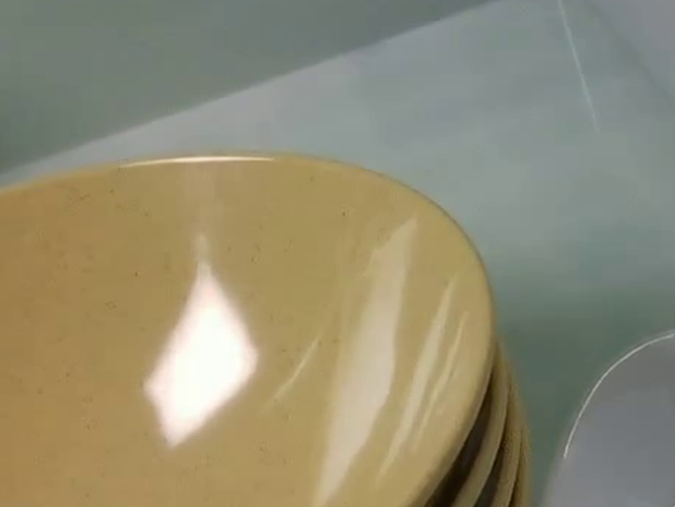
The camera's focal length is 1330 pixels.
**Roughly how far is the point at [434, 92] from the point at [582, 335] in the actual scene, in mm? Tell me briefly.**
Best guess: 190 millimeters.

**If I'm looking through this camera, how far away is the point at [582, 335], in mm? Tell me briefly.**
It's 470 millimeters away.

**Depth of the point at [434, 92] minus depth of the point at [579, 257], in mm? Tell me briefly.**
Estimated 119 millimeters.

**Please tell me the depth of the point at [30, 398] as seen from the camera. Answer in mm. Tell me briefly.**
Roughly 401 millimeters.

**How far away does the point at [416, 163] sit from the point where this was shot, in mm? Tell me briefly.**
The depth is 583 millimeters.

